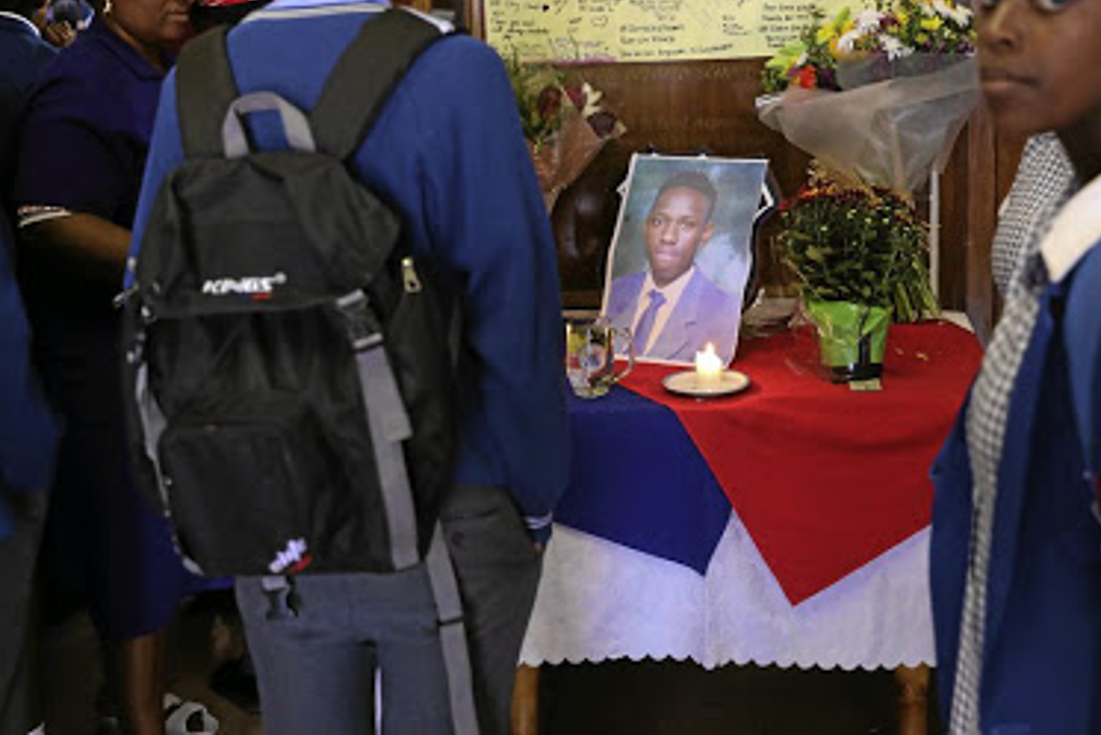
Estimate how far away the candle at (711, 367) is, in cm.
226.8
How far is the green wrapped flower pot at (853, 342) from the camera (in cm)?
225.8
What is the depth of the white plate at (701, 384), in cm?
223.0
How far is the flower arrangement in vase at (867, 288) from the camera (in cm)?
235.4
